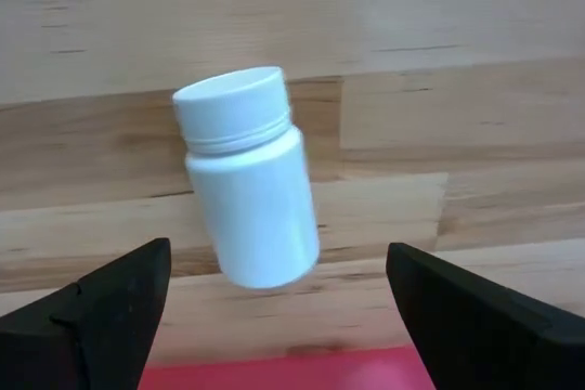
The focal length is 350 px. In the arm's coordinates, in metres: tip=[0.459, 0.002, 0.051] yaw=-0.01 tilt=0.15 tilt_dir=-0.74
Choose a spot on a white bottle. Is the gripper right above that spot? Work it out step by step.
White bottle: at (247, 174)
Where the gripper would land: (279, 244)
Error right in the picture ≈ -0.010 m
Error up in the picture ≈ 0.025 m
Picture right, in the arm's axes = (cos(yaw), sin(yaw)) = (cos(-0.01), sin(-0.01)) = (1.000, -0.010)
Picture up, in the arm's axes = (-sin(yaw), cos(yaw)) = (0.010, 1.000)
Move = error right × picture right + error up × picture up = -0.010 × (1.000, -0.010) + 0.025 × (0.010, 1.000) = (-0.010, 0.025) m
New position = tip + move = (0.459, 0.002) + (-0.010, 0.025) = (0.449, 0.027) m
Distance to move = √((-0.010)² + 0.025²) = 0.027 m
Lined up (within 0.02 m)? 0.027 ≥ 0.02, so no
